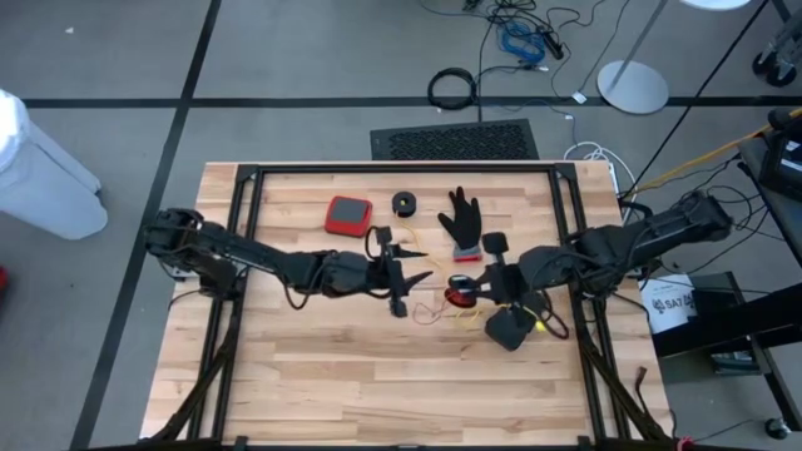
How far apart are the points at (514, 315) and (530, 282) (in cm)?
6.6
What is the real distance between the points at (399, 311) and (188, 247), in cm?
39.0
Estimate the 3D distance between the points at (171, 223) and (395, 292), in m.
0.424
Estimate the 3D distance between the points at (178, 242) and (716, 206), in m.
0.950
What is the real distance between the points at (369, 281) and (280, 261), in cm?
16.9
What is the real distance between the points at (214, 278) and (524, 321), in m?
0.653
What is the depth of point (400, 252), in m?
0.786
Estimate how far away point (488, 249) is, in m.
0.732
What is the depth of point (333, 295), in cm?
76.1
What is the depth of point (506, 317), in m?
0.706
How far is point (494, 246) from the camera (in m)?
0.729
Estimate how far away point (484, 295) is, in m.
0.749
